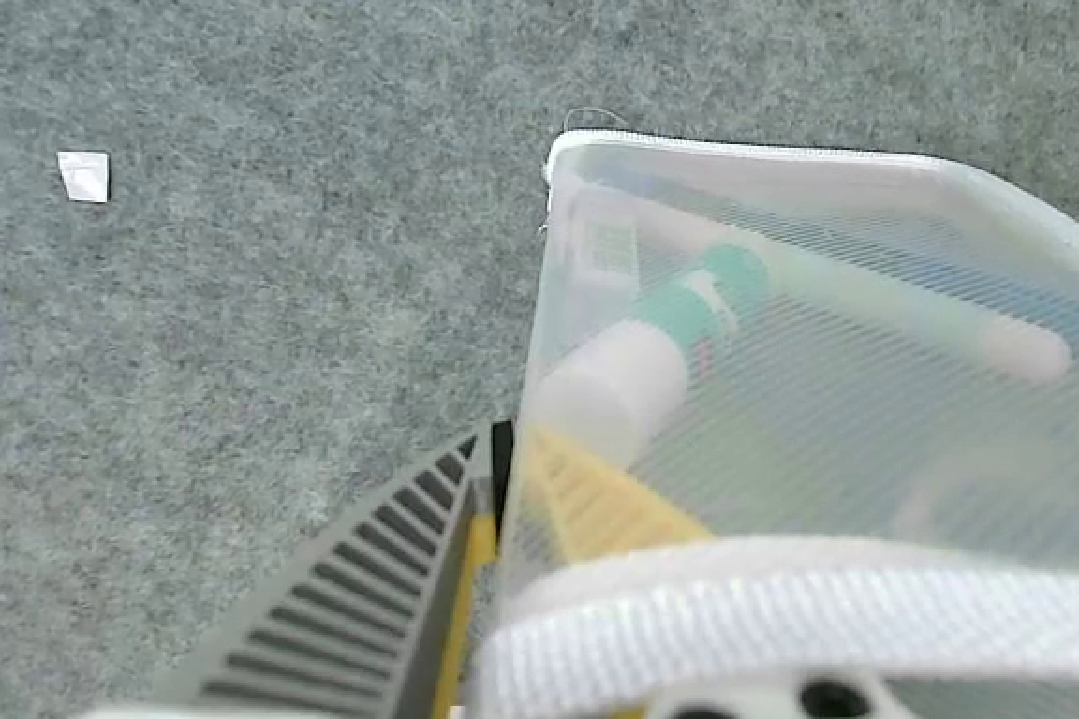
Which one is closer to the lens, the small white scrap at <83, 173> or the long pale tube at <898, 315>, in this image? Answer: the long pale tube
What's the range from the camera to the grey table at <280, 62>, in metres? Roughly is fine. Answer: 0.25 m
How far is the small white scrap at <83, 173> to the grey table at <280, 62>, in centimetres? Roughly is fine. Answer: 6 cm
